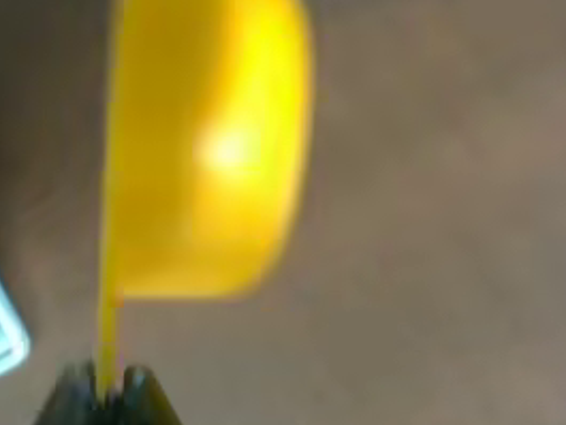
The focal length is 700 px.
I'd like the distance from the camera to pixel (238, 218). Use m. 0.104
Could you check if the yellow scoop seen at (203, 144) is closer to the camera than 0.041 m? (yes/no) No.
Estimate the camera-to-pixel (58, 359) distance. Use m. 0.417
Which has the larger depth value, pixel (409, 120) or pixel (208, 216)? pixel (409, 120)
